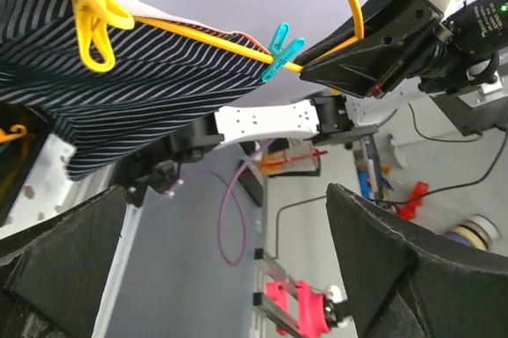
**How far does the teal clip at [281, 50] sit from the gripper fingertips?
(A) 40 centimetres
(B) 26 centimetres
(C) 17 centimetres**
(C) 17 centimetres

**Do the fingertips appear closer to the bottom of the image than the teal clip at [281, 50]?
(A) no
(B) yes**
(B) yes

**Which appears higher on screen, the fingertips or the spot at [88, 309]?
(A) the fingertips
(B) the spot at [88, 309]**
(A) the fingertips

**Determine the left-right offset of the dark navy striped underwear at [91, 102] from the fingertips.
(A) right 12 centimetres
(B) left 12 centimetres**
(B) left 12 centimetres

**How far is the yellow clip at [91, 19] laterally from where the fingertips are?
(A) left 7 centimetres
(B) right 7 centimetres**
(A) left 7 centimetres

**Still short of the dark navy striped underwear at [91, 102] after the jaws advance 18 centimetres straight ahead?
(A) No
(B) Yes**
(A) No

